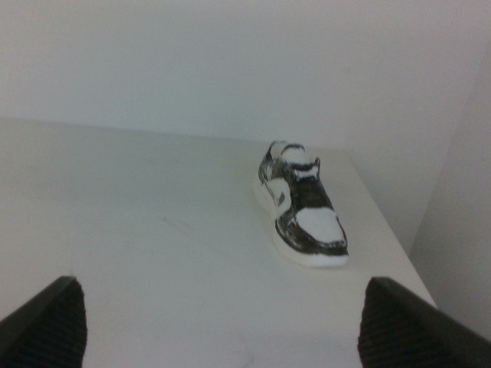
Operator: Is the shoe @ [288, 189] sitting left or right of the fingertips?
Robot: right
Operator: Moving forward 0.6 m along where it's aimed, does the hand stay short of the shoe @ [288, 189]? Yes or no?
Robot: No.
